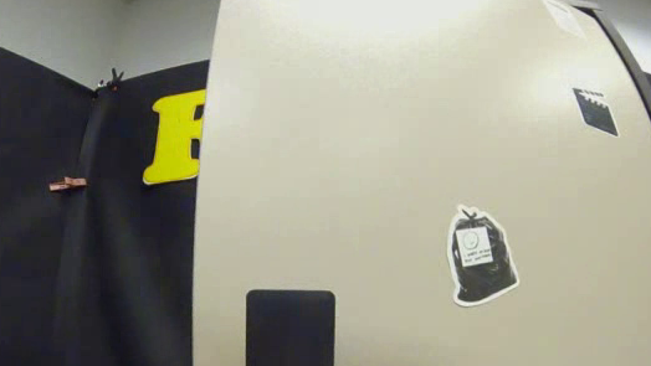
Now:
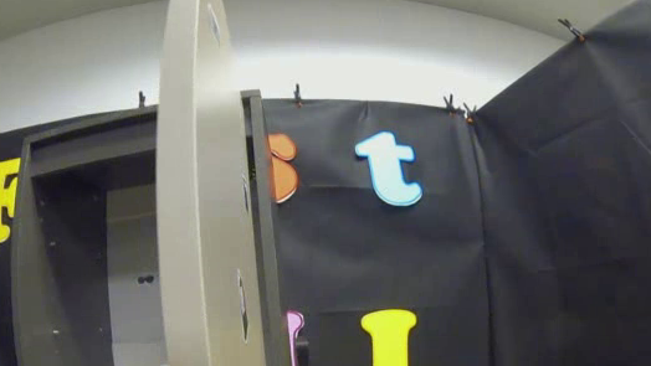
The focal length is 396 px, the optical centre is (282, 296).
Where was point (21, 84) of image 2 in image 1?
[205, 20]
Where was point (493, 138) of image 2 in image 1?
out of view
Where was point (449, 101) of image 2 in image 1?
out of view
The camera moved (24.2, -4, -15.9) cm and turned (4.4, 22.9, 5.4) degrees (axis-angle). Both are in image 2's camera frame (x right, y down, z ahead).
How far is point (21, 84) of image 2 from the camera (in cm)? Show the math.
Same point in image 1: (205, 20)
Lens distortion: too large to triangulate
Depth ≈ 110.3 cm
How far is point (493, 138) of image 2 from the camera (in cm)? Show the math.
Same point in image 1: out of view, so can't triangulate
Depth ≈ 109.2 cm
